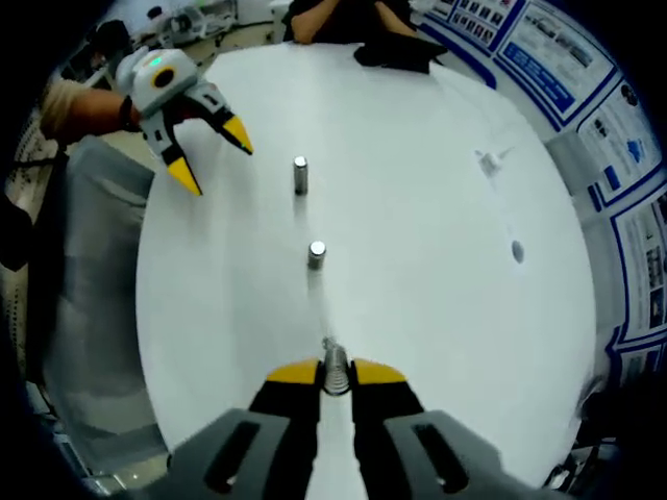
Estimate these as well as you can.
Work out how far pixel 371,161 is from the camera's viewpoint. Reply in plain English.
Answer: From where the picture was taken, pixel 371,161 is about 11.3 inches away.
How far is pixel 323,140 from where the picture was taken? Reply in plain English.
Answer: The distance from the camera to pixel 323,140 comes out to 11.3 inches.
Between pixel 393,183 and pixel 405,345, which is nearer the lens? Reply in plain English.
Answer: Of pixel 393,183 and pixel 405,345, the one nearer the lens is pixel 405,345.
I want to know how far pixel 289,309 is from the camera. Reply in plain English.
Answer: The distance from the camera to pixel 289,309 is 8.6 inches.
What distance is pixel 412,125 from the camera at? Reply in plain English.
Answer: The distance from the camera to pixel 412,125 comes out to 12.9 inches.
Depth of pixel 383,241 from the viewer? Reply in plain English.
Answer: The depth at pixel 383,241 is 10.1 inches.
